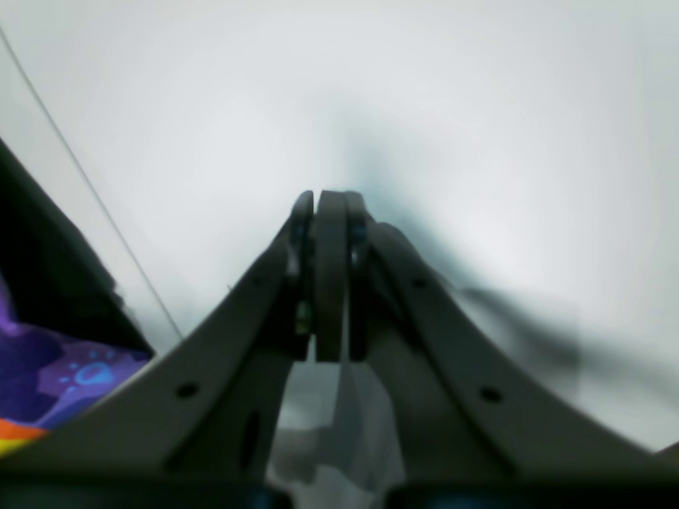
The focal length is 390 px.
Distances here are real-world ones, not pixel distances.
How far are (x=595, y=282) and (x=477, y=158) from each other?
60mm

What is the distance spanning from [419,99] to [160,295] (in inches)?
5.11

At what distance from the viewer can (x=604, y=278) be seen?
0.136 m

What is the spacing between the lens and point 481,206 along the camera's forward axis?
0.141m

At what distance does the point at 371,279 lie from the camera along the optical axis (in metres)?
0.092

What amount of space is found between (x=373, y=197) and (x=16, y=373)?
15.6cm

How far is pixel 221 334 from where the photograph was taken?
0.229 feet

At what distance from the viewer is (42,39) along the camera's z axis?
0.165 m

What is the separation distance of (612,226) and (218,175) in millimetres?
147

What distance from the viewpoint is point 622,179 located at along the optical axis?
0.437ft

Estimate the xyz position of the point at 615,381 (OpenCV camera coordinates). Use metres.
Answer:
(0.098, 0.045, 0.137)

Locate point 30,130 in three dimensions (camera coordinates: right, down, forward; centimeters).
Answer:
(-13.6, -5.5, 16.8)

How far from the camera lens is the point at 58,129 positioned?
166 mm

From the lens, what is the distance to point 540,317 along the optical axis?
5.51 inches

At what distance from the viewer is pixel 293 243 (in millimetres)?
94

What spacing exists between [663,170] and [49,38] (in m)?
0.246

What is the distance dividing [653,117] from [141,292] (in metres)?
0.203

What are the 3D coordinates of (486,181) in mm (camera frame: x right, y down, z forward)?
(53, -26, 140)
